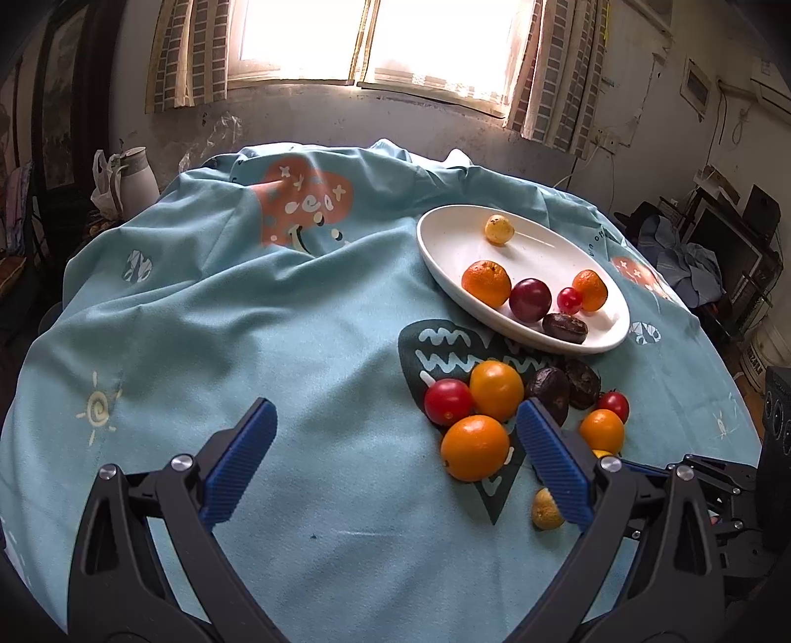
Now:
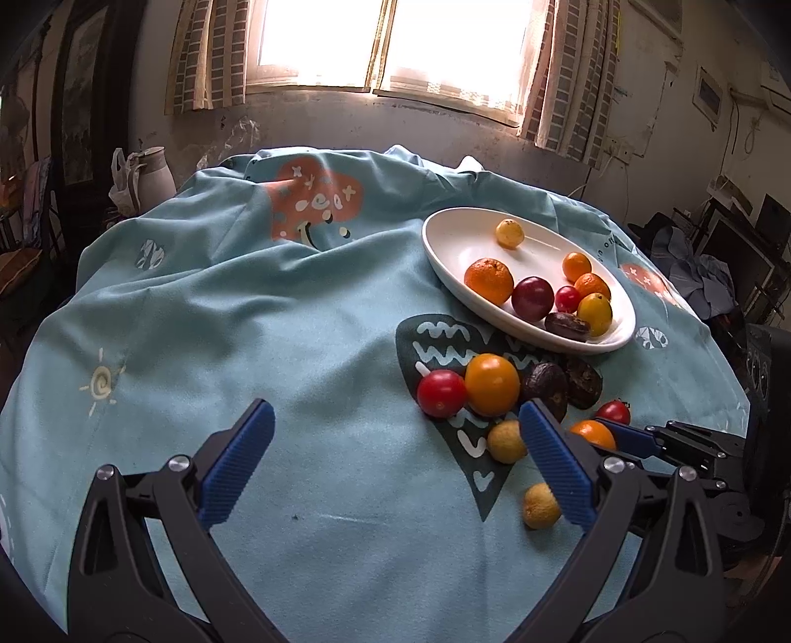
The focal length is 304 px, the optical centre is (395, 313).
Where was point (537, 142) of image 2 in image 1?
[523, 133]
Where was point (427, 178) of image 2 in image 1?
[418, 175]
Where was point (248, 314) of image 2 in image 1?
[245, 329]
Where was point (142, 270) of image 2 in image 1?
[130, 283]
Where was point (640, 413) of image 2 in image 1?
[636, 412]
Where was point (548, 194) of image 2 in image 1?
[537, 188]
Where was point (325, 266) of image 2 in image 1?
[320, 273]
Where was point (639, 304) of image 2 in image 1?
[632, 299]
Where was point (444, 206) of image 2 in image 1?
[436, 204]
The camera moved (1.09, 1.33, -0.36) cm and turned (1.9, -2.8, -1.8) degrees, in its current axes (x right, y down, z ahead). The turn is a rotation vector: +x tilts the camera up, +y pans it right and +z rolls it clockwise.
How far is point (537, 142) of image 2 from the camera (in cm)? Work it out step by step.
In image 1: (523, 133)
Lens distortion: too large to triangulate
Depth ≈ 77.8 cm
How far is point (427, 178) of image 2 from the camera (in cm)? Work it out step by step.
In image 1: (418, 175)
Lens distortion: too large to triangulate
Depth ≈ 39.5 cm
